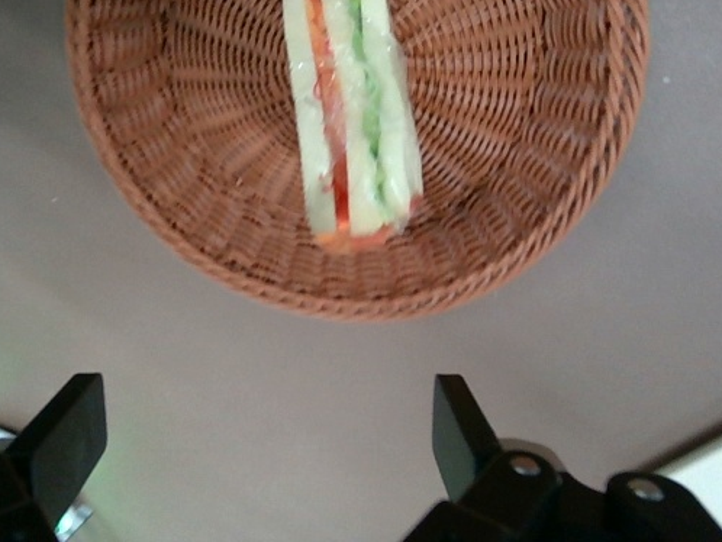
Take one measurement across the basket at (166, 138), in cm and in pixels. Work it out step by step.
Physical size: about 29.1 cm
Opposite edges: (74, 83), (642, 83)
Size in the image = 642 - 74 = 568 px
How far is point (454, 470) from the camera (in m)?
0.124
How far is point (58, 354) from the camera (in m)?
0.492
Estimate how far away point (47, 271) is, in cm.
45.1
